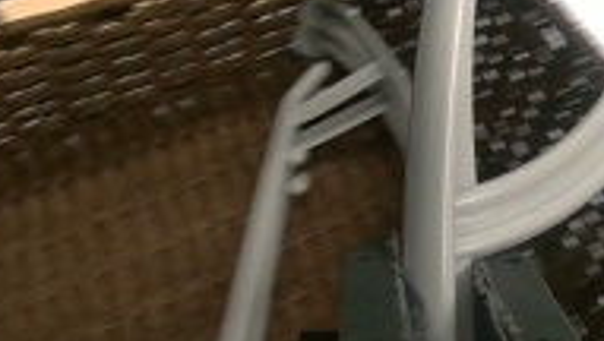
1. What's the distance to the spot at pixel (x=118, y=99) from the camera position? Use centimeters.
35.7 centimetres.
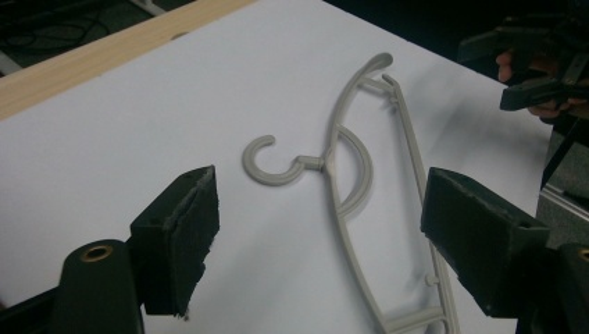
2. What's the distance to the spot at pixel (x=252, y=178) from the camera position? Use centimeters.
30.7 centimetres.
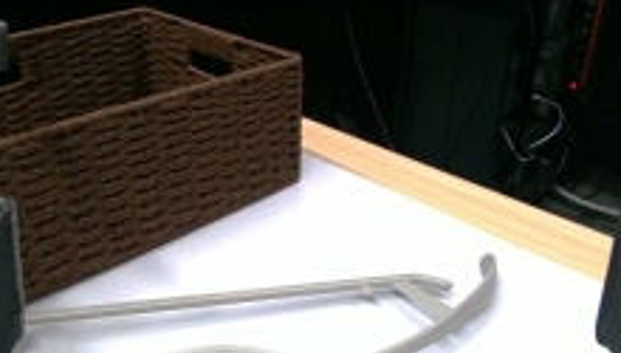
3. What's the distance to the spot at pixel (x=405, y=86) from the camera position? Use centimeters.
169.6 centimetres.
